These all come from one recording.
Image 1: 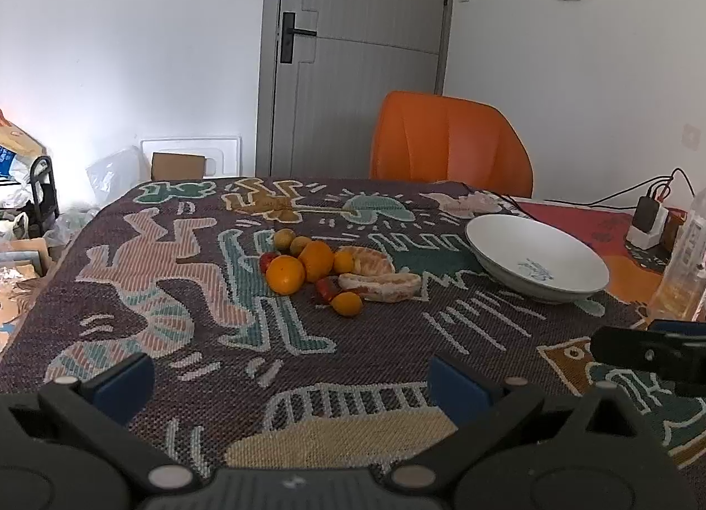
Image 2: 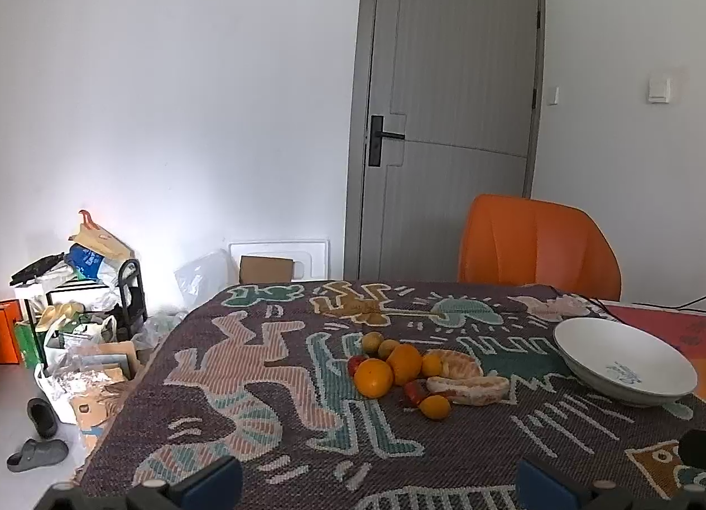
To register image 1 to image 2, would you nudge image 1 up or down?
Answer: Down.
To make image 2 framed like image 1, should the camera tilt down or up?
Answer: Down.
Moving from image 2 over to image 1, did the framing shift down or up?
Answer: Down.
